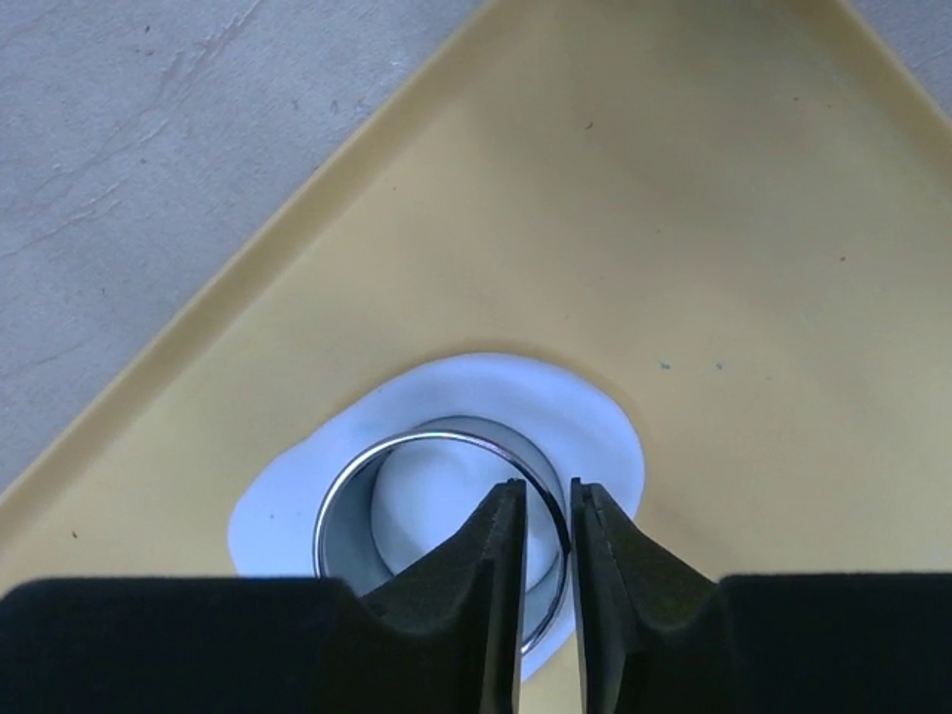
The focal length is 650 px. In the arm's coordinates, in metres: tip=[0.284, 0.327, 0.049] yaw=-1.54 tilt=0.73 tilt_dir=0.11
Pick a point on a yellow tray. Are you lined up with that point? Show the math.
Yellow tray: at (662, 197)
Where the gripper would land if lowered straight down: (558, 451)
Offset right in the image ≈ 0.027 m
Offset up in the image ≈ 0.069 m
Image right, in the arm's axes = (cos(yaw), sin(yaw)) = (cos(-1.54), sin(-1.54)) = (0.031, -1.000)
Image up, in the arm's axes = (-sin(yaw), cos(yaw)) = (1.000, 0.031)
Move = offset right × image right + offset up × image up = 0.027 × (0.031, -1.000) + 0.069 × (1.000, 0.031) = (0.070, -0.025) m
New position = tip + move = (0.284, 0.327) + (0.070, -0.025) = (0.354, 0.302) m
Length of the move = √(0.070² + (-0.025)²) = 0.074 m
Lined up (within 0.02 m)? 0.074 ≥ 0.02, so no
